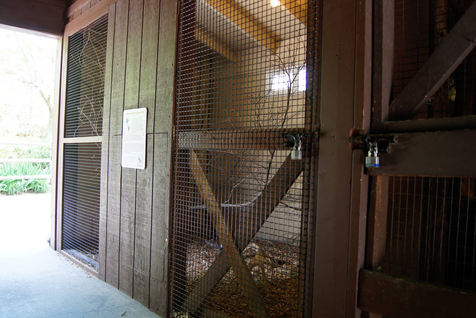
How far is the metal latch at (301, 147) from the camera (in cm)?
138.1
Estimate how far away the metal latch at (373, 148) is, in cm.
116.6
